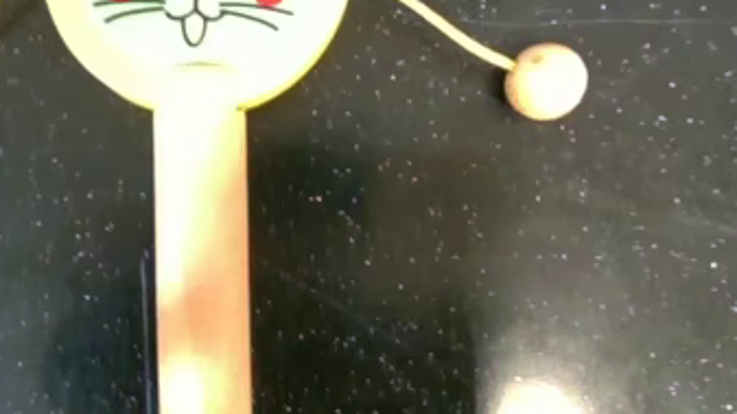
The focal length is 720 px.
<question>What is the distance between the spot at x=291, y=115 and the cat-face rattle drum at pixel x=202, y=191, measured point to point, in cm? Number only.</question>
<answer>3.0</answer>
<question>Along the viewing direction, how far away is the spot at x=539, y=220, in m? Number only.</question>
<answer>0.132</answer>
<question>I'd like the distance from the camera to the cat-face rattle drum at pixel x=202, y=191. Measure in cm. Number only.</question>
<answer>10.0</answer>
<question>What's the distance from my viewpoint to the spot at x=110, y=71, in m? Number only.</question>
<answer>0.100</answer>
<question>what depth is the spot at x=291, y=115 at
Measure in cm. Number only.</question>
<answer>12.5</answer>
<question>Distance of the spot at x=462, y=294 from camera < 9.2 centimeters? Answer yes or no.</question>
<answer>no</answer>
